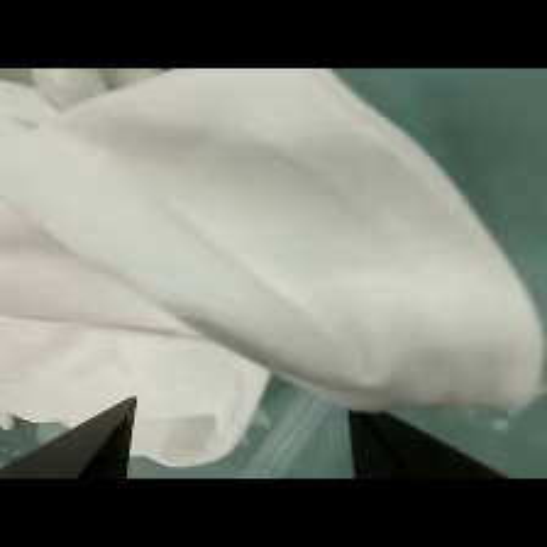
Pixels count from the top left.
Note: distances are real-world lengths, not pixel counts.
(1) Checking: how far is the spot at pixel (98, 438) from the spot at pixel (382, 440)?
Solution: 8.2 centimetres.
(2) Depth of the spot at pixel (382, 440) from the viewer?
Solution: 16.4 centimetres.
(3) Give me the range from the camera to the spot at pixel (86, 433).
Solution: 15.9 centimetres.
